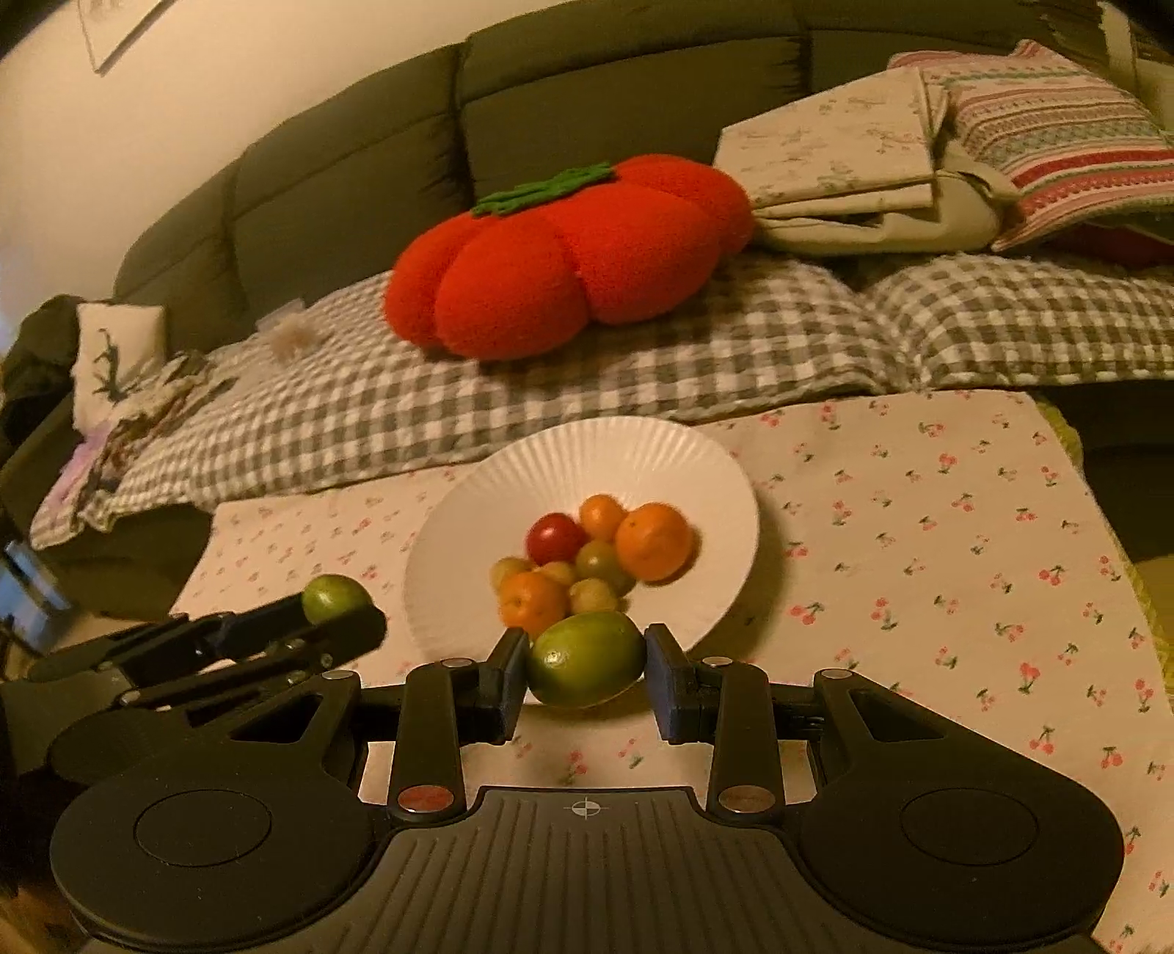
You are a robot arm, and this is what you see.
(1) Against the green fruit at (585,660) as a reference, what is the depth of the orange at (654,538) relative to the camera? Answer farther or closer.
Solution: farther
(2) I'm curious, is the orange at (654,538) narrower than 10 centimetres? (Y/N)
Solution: Y
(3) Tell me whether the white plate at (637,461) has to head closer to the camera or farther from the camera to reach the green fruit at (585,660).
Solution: closer
